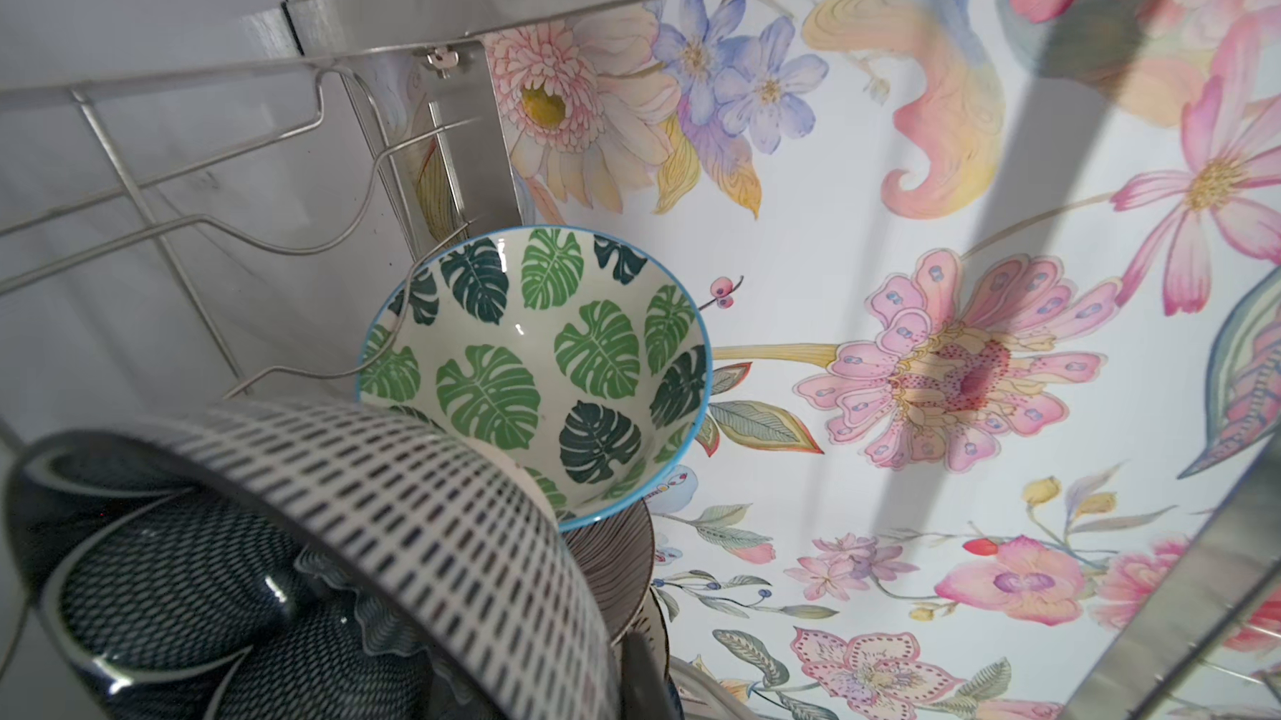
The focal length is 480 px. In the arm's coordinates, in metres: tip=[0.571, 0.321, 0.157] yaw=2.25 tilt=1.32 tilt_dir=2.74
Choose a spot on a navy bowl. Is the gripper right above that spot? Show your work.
Navy bowl: pixel (263, 610)
Spot straight below the gripper: (265, 607)
Offset right in the picture ≈ 0.001 m
Offset up in the picture ≈ -0.001 m
Picture right, in the arm's axes = (cos(yaw), sin(yaw)) = (cos(2.25), sin(2.25)) = (-0.628, 0.778)
Picture up, in the arm's axes = (-sin(yaw), cos(yaw)) = (-0.778, -0.628)
Move = offset right × picture right + offset up × picture up = 0.001 × (-0.628, 0.778) + (-0.001) × (-0.778, -0.628) = (0.000, 0.001) m
Target = tip + move = (0.571, 0.321) + (0.000, 0.001) = (0.571, 0.322) m
Length of the move = √(0.000² + 0.001²) = 0.001 m
Lined up (within 0.02 m)? 0.001 < 0.02, so yes
